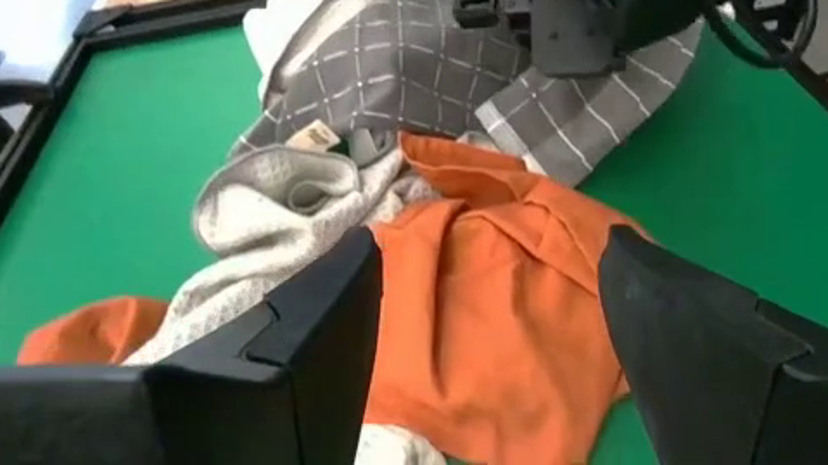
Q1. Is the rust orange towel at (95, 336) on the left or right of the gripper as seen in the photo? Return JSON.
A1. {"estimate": "left"}

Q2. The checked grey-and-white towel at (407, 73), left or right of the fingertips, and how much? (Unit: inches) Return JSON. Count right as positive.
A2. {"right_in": -1.3}

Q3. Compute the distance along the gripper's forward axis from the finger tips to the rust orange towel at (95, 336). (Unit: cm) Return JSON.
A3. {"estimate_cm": 19.8}

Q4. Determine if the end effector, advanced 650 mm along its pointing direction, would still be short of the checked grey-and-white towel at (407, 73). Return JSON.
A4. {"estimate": false}

